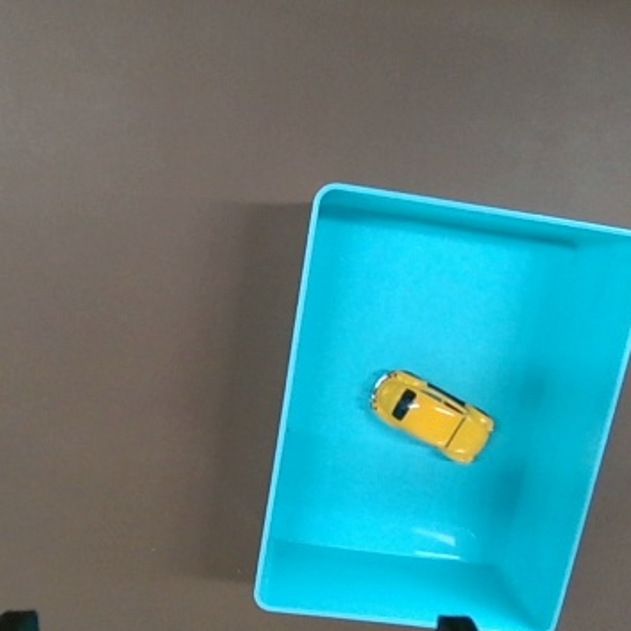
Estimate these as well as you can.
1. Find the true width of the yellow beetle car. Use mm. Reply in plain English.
It's about 42 mm across.
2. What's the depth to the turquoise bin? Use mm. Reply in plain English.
580 mm from the camera.
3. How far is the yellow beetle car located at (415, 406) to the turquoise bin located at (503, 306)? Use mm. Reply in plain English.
Around 117 mm.
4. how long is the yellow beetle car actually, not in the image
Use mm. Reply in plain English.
Roughly 105 mm at its longest.
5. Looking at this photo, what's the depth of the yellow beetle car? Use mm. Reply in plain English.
Its depth is about 555 mm.
